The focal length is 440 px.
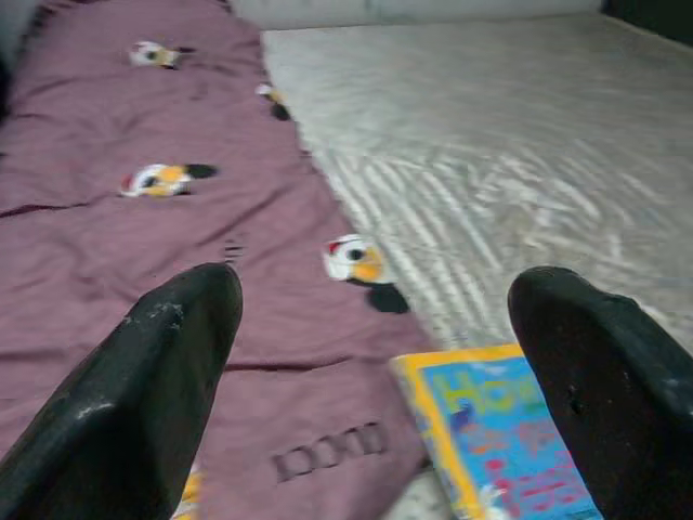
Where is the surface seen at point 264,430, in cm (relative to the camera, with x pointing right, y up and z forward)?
(-6.8, -13.5, 34.7)

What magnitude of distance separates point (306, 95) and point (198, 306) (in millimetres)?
928

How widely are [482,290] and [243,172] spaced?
1.270 feet

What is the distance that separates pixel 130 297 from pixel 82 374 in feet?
1.524

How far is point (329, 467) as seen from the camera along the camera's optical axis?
32.2 cm

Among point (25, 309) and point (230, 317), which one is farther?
point (25, 309)

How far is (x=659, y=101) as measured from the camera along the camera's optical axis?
1.004 meters

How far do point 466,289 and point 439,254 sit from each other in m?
0.068

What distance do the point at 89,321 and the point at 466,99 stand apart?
833 mm

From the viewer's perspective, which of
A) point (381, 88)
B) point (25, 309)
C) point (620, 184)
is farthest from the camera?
point (381, 88)

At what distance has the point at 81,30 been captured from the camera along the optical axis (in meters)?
0.941

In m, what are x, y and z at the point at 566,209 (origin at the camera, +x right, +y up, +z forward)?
(0.331, 0.077, 0.672)

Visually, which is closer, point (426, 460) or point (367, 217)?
point (426, 460)

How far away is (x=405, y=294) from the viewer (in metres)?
0.533

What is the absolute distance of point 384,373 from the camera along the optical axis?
41.1 centimetres

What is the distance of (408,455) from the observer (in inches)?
14.28

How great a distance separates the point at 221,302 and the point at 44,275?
0.527m

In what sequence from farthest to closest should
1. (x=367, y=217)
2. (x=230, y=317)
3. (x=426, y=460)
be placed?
(x=367, y=217) > (x=426, y=460) > (x=230, y=317)

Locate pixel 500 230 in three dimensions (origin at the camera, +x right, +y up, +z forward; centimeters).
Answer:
(21.4, 4.3, 62.8)

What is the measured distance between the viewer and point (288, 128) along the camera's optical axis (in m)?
0.771

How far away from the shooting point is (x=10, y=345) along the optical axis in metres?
0.424

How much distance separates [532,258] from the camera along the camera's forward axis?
0.587m
